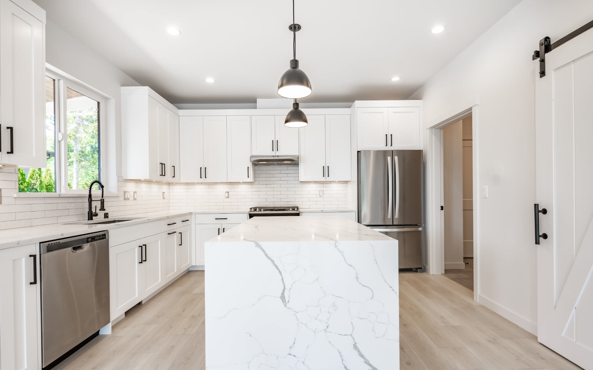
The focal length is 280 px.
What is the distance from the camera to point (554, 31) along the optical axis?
2.08 meters

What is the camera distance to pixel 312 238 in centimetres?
166

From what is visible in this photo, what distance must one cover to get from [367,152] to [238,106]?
2.44m

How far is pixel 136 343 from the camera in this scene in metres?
2.25

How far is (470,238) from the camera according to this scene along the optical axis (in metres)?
4.78

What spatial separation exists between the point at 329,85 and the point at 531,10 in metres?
2.35

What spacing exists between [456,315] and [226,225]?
312cm

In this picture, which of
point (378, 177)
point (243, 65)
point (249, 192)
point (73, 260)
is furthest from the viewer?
point (249, 192)

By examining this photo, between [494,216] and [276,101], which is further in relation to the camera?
[276,101]

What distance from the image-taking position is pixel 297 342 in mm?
1596

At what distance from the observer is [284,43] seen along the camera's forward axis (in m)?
2.95

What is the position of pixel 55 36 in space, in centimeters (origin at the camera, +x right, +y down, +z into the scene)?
(-216, -133, 253)

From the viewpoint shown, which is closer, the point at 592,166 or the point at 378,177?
the point at 592,166

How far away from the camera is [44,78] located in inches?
82.6

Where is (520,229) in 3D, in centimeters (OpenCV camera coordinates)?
(191, 38, 242)

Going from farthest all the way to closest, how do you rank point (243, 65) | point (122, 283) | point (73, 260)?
point (243, 65) → point (122, 283) → point (73, 260)

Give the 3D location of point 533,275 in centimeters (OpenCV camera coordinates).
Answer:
(191, 73, 229)

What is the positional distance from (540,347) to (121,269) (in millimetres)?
3478

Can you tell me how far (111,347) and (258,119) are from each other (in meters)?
3.43

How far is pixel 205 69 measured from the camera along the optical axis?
3.57 metres

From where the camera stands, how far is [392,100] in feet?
14.8

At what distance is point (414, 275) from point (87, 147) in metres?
4.35

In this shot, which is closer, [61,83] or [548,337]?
[548,337]
